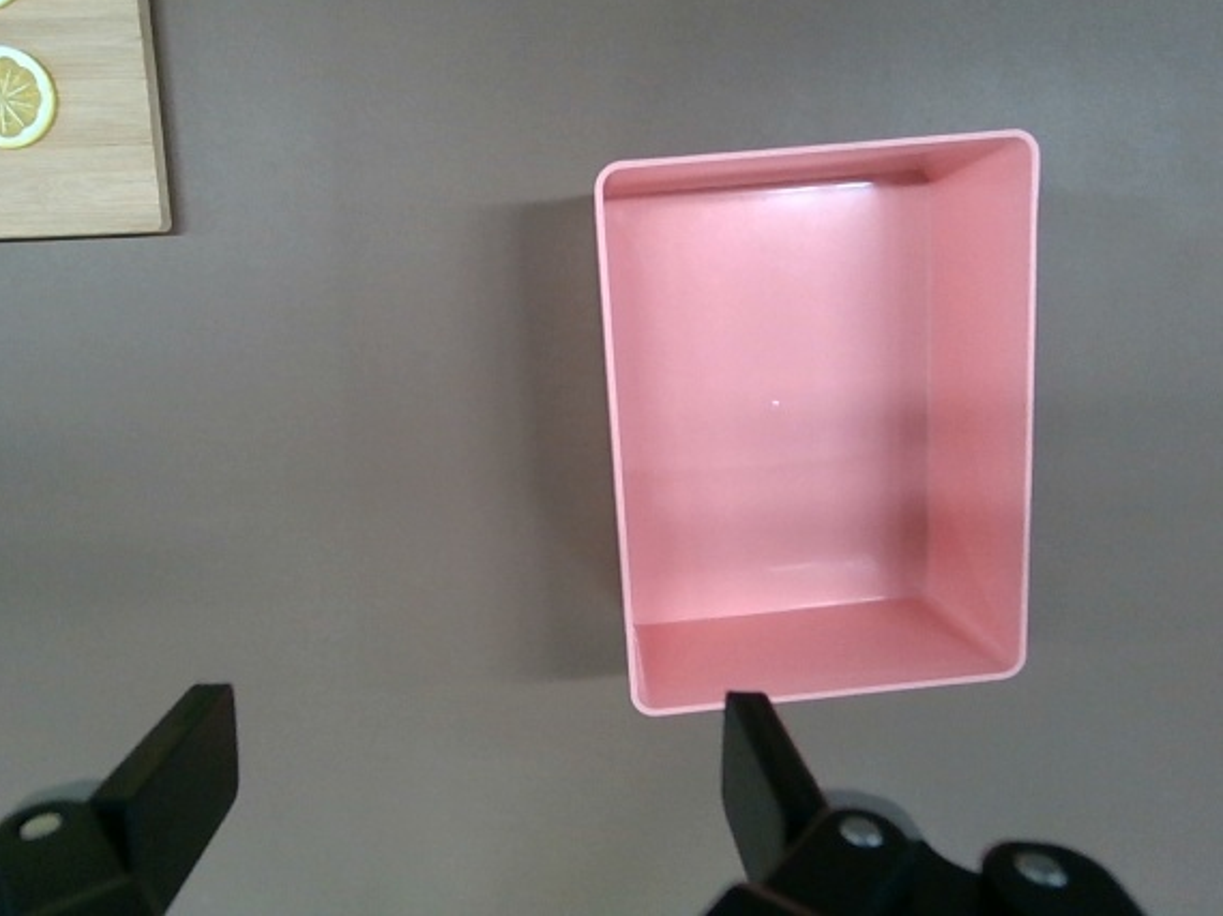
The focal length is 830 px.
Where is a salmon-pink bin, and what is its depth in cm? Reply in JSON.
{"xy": [818, 425], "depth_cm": 56.8}
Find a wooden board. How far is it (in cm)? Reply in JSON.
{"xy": [63, 99], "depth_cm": 49.7}
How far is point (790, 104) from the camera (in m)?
0.530
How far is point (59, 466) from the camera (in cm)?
55.3
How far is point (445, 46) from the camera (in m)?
0.516
